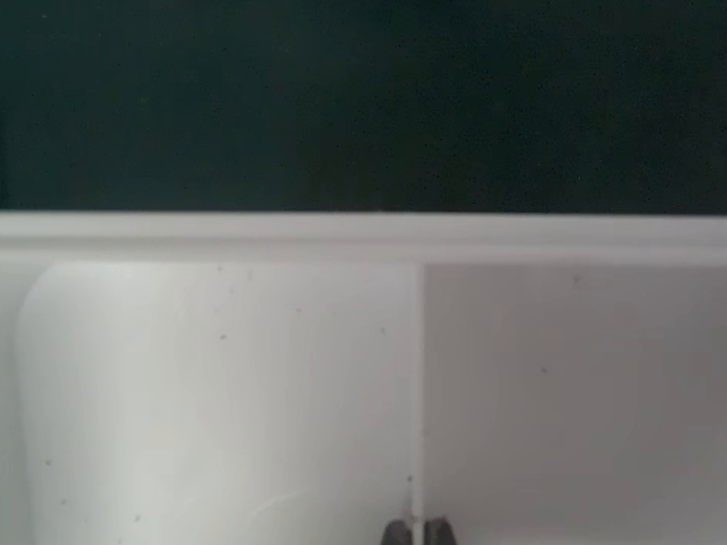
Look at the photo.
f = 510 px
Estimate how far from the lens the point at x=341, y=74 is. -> Estimated at 25.3 centimetres.
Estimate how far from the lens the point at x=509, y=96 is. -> Estimated at 24.4 centimetres.
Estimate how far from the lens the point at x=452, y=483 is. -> Estimated at 10.5 centimetres.
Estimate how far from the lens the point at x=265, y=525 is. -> Estimated at 10.8 centimetres.
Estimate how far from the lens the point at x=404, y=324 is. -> Estimated at 10.3 centimetres.
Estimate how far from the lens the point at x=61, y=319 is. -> Estimated at 10.2 centimetres.
